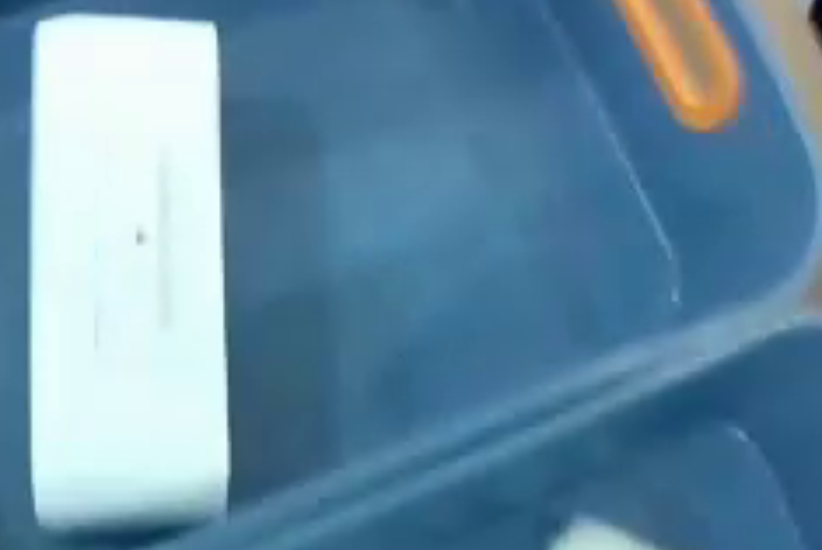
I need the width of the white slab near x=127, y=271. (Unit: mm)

47mm wide.

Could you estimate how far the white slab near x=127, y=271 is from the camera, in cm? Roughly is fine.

The camera is 30cm from the white slab near x=127, y=271.

